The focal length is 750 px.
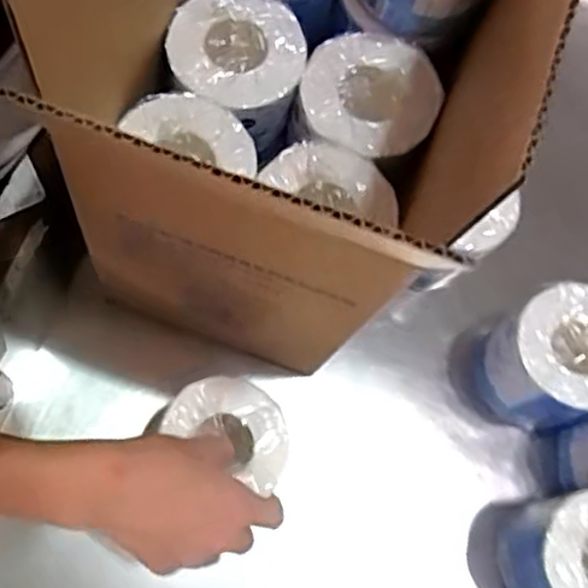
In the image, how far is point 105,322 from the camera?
0.653 meters

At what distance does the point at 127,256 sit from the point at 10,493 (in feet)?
0.567

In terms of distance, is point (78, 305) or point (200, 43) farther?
point (78, 305)

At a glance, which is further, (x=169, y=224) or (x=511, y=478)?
(x=511, y=478)

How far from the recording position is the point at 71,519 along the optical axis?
0.412 metres

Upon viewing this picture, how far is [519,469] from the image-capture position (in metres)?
0.669

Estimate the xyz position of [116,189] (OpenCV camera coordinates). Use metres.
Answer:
(-0.100, -0.059, 0.414)

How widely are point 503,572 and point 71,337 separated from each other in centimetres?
40.4

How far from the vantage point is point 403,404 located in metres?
0.724

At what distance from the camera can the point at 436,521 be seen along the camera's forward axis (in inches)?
26.72

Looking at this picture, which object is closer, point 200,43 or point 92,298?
point 200,43

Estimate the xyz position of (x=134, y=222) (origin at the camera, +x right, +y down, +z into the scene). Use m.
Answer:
(-0.096, -0.043, 0.445)

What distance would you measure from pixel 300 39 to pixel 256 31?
1.24 inches

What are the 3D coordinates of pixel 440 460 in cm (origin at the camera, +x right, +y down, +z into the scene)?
(12.8, 14.7, 69.7)

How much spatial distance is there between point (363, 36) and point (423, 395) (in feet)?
1.134

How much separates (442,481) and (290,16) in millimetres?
418

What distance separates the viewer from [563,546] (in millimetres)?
553

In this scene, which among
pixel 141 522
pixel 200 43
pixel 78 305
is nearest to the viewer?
pixel 141 522

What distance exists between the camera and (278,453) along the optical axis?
55.1 centimetres

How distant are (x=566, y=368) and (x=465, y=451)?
13.8 cm

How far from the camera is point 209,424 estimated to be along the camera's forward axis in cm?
54.6

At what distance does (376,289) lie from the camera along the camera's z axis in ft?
1.381

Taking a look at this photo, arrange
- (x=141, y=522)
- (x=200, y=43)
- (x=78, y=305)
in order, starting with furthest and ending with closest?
(x=78, y=305), (x=200, y=43), (x=141, y=522)
